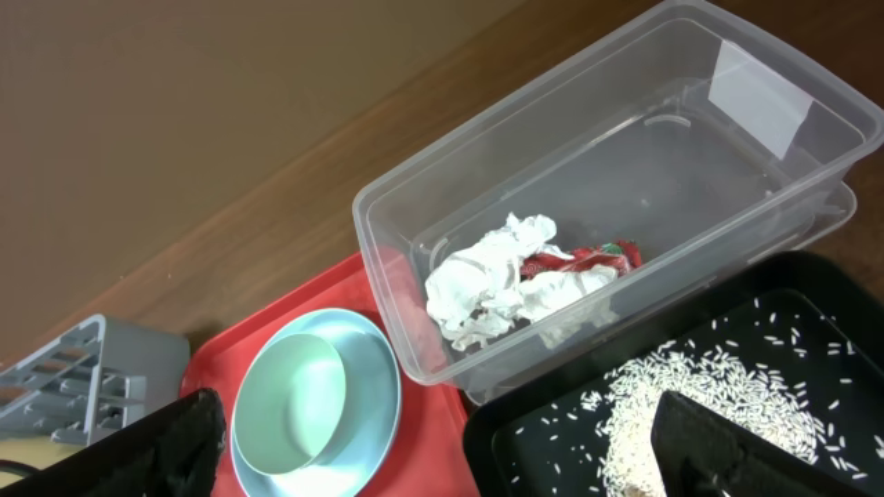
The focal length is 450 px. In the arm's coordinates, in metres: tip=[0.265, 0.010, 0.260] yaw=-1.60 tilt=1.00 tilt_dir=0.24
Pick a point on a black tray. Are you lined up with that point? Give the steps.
Black tray: pixel (799, 285)
Where the gripper would land if lowered straight down: (589, 475)
Offset right in the picture ≈ 0.158 m
Offset up in the picture ≈ 0.115 m
Picture right, in the arm's axes = (cos(yaw), sin(yaw)) = (cos(-1.60), sin(-1.60)) = (-0.029, -1.000)
Picture up, in the arm's axes = (-sin(yaw), cos(yaw)) = (1.000, -0.029)
Move = offset right × picture right + offset up × picture up = 0.158 × (-0.029, -1.000) + 0.115 × (1.000, -0.029) = (0.110, -0.161) m
Target = tip + move = (0.265, 0.010) + (0.110, -0.161) = (0.375, -0.151) m
Length of the move = √(0.110² + (-0.161)²) = 0.195 m
Lined up (within 0.02 m)? 0.195 ≥ 0.02, so no
